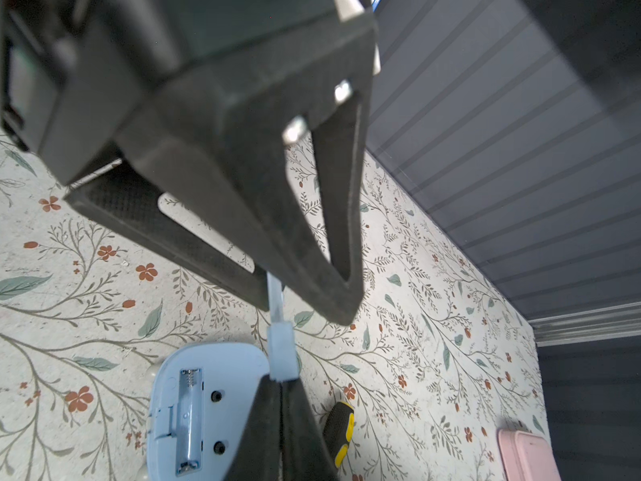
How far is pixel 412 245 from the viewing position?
51.9cm

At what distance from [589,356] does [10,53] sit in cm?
83.6

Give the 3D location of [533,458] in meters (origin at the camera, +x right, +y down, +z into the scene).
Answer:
(0.289, 0.281, 0.424)

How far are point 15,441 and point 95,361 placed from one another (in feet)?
0.173

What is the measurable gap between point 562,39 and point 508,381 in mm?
500

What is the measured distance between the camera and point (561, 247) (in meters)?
0.593

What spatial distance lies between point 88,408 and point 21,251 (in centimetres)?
12.0

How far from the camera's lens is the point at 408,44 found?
0.466 metres

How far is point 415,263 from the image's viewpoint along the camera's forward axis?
0.499 m

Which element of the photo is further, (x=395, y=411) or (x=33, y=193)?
(x=395, y=411)

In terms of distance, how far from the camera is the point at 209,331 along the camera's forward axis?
23.9cm

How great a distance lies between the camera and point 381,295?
411 mm

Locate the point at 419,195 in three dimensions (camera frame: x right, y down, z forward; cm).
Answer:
(21.0, -9.3, 62.2)

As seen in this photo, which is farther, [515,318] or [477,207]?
[515,318]

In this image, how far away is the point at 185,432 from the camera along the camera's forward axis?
177 millimetres

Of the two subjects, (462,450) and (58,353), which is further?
(462,450)

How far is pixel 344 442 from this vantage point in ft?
0.844
